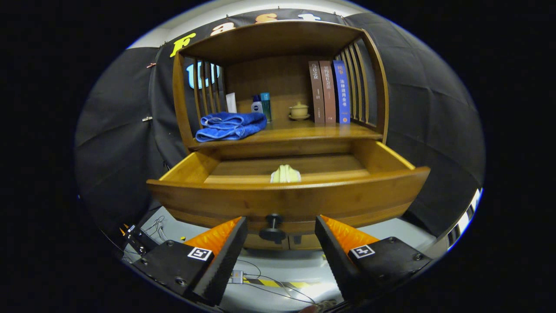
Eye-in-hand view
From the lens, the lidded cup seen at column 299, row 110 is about fifty-two centimetres away.
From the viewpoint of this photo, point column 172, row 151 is one hundred two centimetres away.
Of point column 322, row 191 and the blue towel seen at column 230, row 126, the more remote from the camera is the blue towel seen at column 230, row 126.
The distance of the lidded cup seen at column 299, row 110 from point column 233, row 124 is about twenty-seven centimetres.
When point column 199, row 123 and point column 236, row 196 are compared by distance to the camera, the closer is point column 236, row 196.
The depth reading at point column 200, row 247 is seven centimetres.
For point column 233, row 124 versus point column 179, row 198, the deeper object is point column 233, row 124.
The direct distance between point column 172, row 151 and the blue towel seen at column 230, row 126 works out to one hundred seven centimetres.
